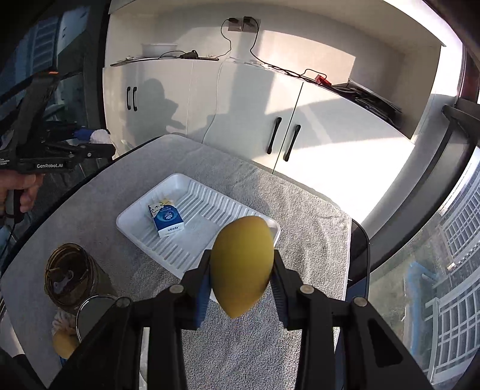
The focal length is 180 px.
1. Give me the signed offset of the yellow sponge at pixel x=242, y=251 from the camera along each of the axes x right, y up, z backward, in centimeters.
(0.1, -2.2, -9.3)
